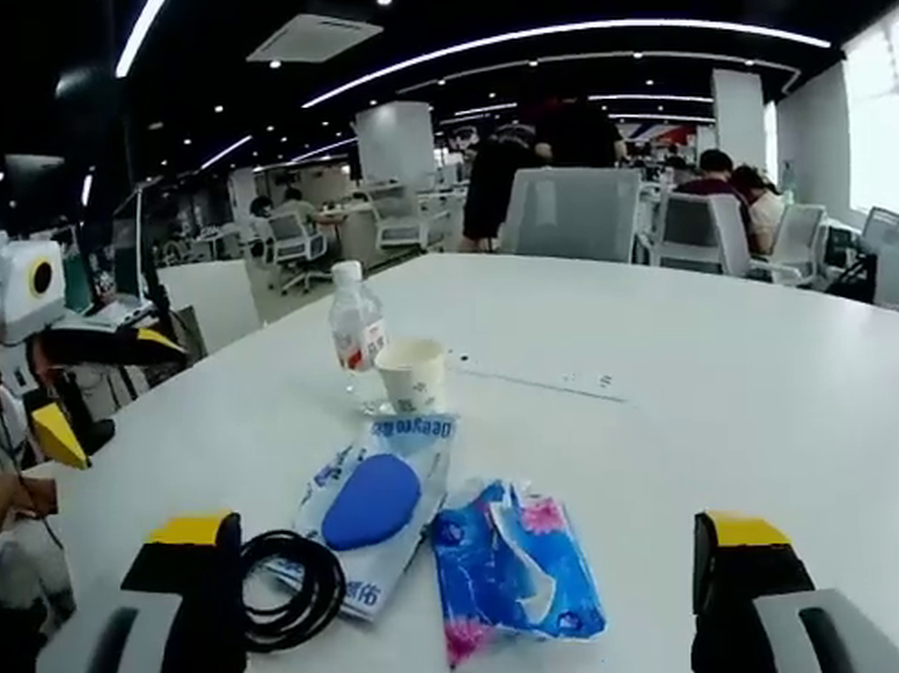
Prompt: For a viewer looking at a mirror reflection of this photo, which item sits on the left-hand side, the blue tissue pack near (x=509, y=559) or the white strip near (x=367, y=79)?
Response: the blue tissue pack

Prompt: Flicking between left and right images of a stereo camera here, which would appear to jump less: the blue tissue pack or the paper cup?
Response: the paper cup

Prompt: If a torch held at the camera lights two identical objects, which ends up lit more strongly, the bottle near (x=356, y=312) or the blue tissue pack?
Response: the blue tissue pack

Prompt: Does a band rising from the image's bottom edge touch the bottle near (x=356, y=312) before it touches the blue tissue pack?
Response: no

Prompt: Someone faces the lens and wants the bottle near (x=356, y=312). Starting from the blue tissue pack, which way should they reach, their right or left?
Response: right

